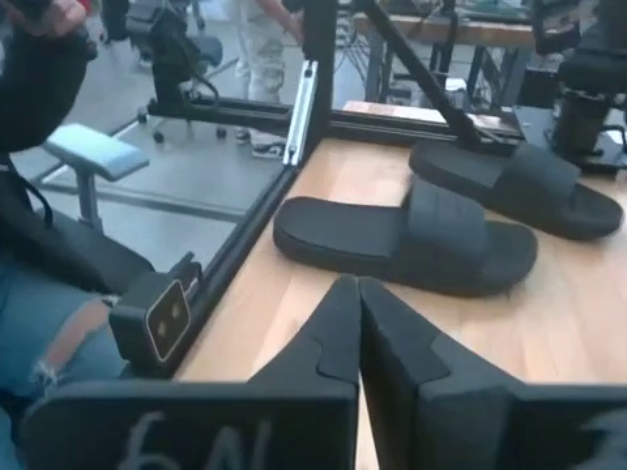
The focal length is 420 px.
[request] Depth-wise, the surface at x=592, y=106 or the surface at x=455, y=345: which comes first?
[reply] The surface at x=455, y=345.
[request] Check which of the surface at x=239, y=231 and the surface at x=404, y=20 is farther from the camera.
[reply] The surface at x=404, y=20.
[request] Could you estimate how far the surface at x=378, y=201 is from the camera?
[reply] 48.6 cm.
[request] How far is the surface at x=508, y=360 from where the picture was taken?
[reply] 30.6 cm.
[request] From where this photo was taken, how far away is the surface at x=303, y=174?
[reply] 54.5 cm.
